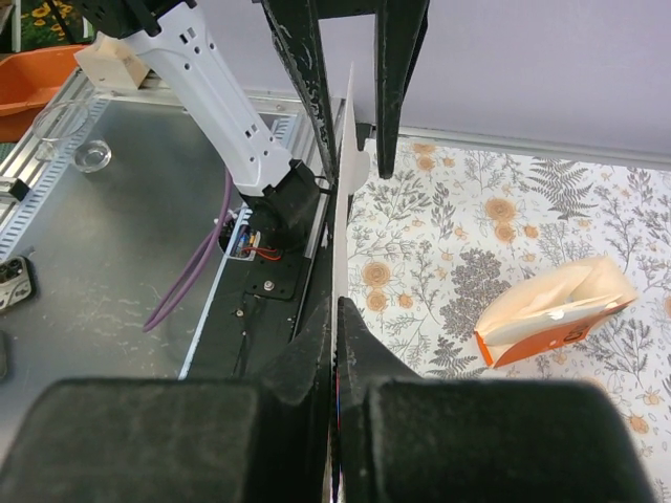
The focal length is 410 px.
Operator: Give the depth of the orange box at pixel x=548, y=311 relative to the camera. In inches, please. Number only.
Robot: 16.9
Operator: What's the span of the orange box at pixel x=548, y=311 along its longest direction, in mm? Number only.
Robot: 178
